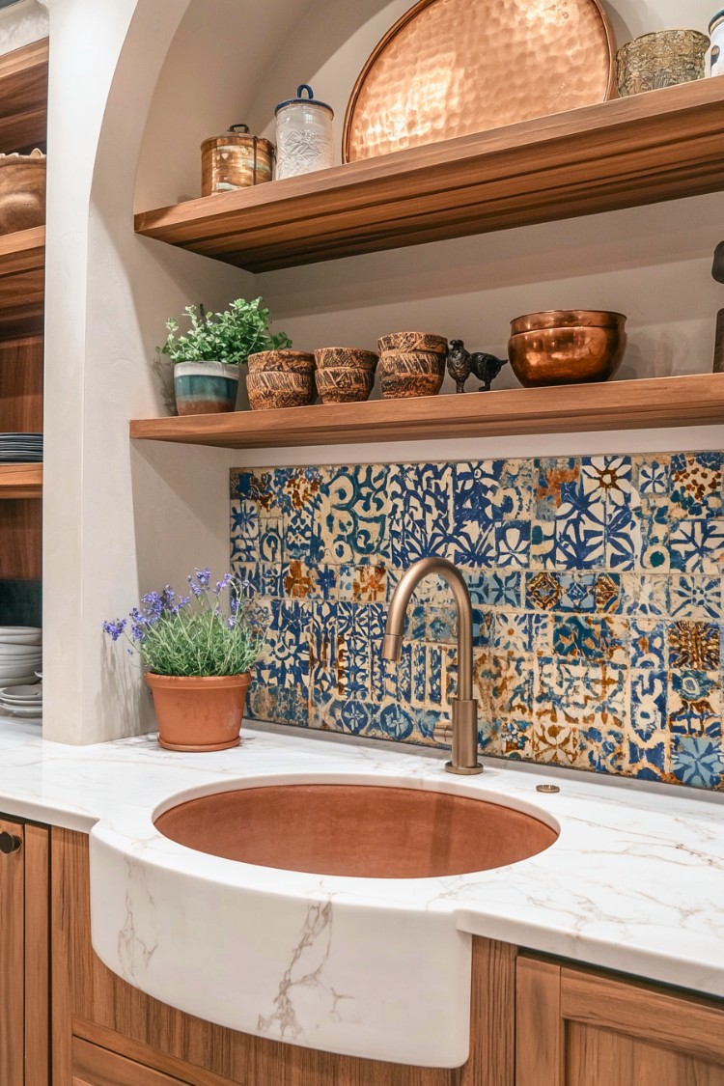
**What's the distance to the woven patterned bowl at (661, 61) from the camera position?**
~2.0 meters.

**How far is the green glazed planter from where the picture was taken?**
~2.4 meters.

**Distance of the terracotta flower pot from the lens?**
~2.4 meters.

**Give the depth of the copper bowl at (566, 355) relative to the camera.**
~2.0 meters.

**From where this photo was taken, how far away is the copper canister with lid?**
~2.4 meters.

